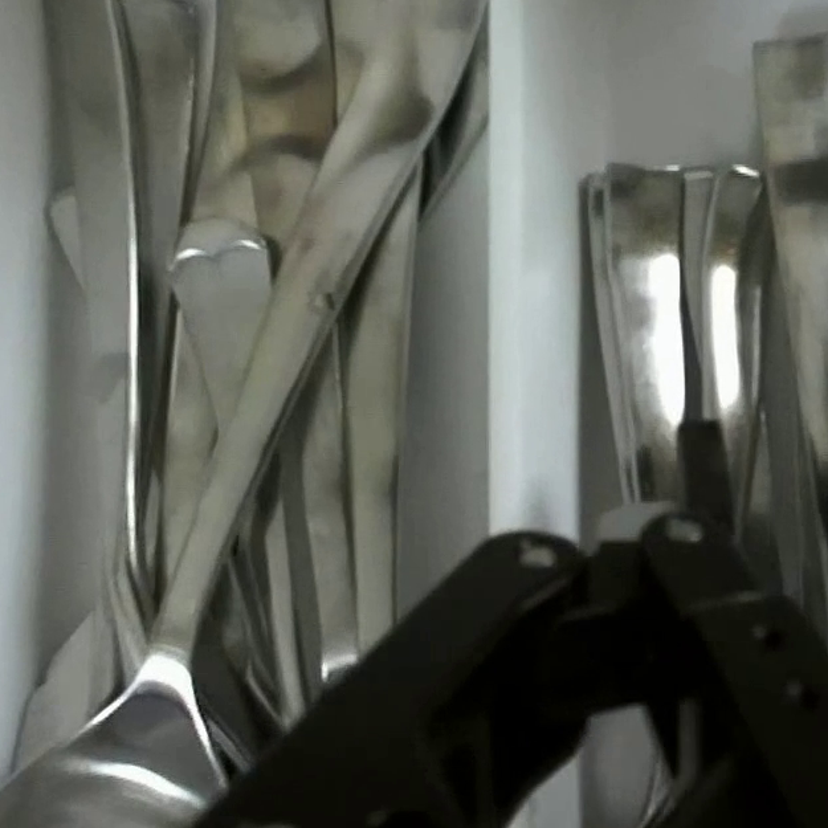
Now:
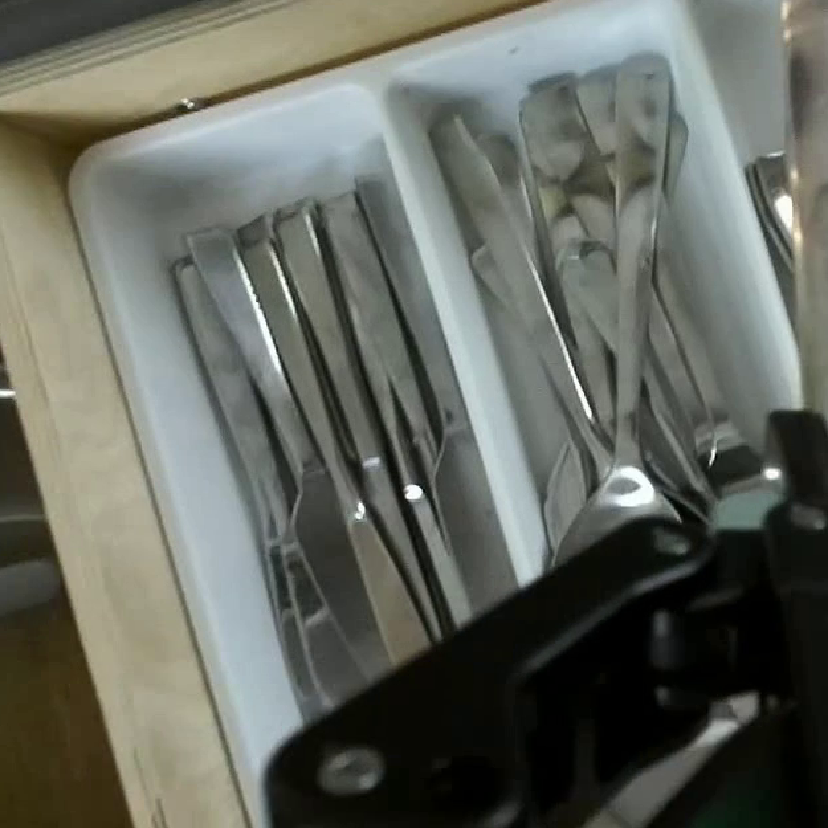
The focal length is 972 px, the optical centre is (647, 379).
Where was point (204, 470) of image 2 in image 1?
out of view
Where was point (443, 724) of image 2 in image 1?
on the gripper
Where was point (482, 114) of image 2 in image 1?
out of view
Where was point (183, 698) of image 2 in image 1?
out of view
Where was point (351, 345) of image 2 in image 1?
out of view
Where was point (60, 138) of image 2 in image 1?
out of view
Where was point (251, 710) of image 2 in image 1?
out of view
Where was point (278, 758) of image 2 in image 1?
on the gripper
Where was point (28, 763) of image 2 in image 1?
out of view
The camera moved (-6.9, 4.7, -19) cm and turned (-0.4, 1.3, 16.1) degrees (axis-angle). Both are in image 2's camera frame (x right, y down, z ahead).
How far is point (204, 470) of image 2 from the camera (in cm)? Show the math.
Same point in image 1: out of view, so can't triangulate
Estimated depth: about 38.4 cm
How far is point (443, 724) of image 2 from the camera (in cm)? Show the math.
Same point in image 1: it moves with the camera, so can't triangulate
Estimated depth: about 9.0 cm
